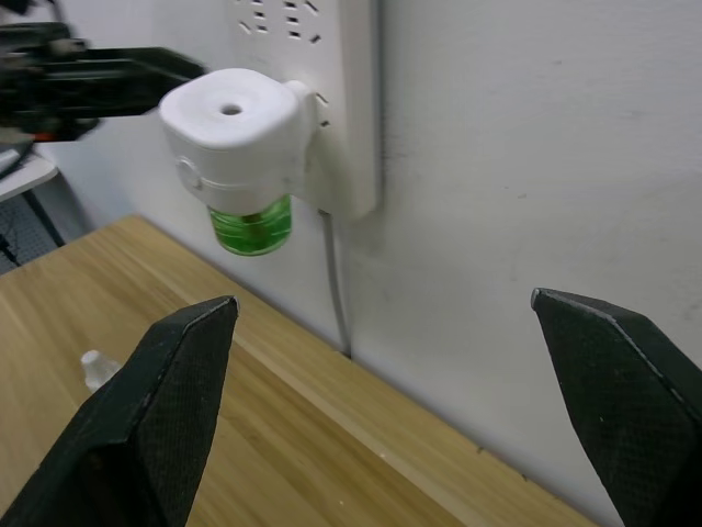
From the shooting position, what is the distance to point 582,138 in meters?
0.173

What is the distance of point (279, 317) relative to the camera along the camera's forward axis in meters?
0.455

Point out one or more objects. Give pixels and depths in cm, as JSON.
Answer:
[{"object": "heater", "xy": [234, 124], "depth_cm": 17.0}]

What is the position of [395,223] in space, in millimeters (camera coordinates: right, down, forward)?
(28, -26, 275)

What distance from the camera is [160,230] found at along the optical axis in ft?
2.014

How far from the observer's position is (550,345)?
9.8 centimetres

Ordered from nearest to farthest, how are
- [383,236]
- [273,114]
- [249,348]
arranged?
[273,114] < [383,236] < [249,348]

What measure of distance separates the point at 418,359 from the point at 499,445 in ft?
0.312

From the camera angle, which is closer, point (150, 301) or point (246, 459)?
point (246, 459)

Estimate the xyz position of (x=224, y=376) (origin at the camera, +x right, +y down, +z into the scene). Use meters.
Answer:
(-0.028, 0.025, 0.095)

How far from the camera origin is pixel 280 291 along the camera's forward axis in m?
0.454

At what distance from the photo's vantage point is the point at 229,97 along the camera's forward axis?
0.181 metres

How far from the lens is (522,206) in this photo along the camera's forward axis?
21.0 cm

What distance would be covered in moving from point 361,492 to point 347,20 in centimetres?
30.8

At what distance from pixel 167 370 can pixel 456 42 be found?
179 millimetres

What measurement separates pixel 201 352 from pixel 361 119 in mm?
165

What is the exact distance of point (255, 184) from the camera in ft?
0.603

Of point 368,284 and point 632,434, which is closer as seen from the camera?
point 632,434
